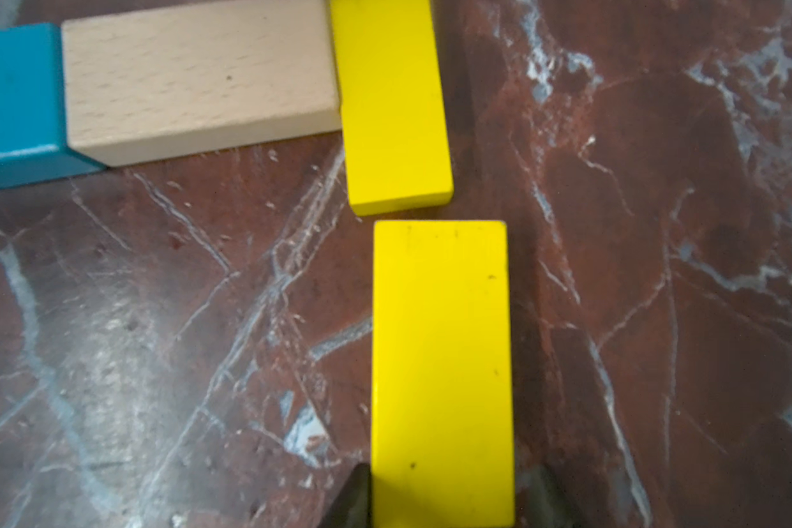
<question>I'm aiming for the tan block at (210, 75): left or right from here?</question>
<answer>Left</answer>
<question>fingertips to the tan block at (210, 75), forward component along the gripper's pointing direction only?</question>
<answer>Approximately 1.6 in</answer>
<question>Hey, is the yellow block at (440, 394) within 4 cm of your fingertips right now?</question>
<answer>Yes</answer>
